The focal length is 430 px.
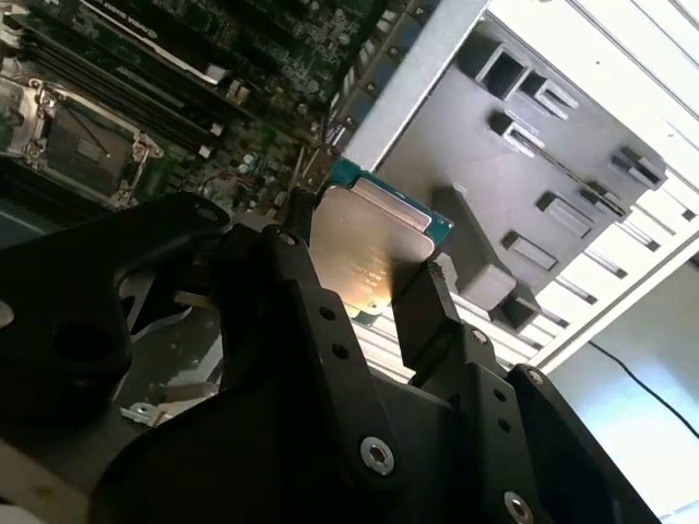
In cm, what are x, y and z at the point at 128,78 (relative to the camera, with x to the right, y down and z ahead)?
(-16.4, -13.6, 31.8)

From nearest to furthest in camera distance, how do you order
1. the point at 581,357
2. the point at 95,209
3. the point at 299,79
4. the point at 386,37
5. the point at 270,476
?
1. the point at 270,476
2. the point at 386,37
3. the point at 299,79
4. the point at 95,209
5. the point at 581,357

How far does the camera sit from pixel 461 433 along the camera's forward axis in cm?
8.3

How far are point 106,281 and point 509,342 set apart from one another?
487 mm

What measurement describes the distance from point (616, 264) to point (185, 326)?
427 mm

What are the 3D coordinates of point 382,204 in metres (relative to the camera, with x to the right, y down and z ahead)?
(0.011, -0.018, 0.137)

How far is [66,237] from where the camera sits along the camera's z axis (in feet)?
0.252

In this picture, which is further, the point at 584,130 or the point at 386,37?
the point at 584,130

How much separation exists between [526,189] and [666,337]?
0.294 metres

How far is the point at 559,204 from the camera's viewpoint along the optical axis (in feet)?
1.263

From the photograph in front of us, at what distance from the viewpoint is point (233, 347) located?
0.099 metres

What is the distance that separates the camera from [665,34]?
331 millimetres

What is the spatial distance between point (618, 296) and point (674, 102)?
0.200 m

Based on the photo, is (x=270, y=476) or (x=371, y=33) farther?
(x=371, y=33)

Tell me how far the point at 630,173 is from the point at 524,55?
139 mm

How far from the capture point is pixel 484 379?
9.5 cm

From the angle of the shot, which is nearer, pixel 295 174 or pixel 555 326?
pixel 295 174

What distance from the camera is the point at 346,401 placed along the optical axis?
0.068 metres

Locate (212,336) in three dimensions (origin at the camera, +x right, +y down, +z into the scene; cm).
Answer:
(-10.7, 5.9, 33.9)

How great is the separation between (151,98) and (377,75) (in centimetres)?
20.0

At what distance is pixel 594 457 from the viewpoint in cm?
9.0

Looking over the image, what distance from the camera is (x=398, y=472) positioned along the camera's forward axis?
0.061 meters

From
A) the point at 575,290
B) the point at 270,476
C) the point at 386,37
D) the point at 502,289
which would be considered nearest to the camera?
the point at 270,476
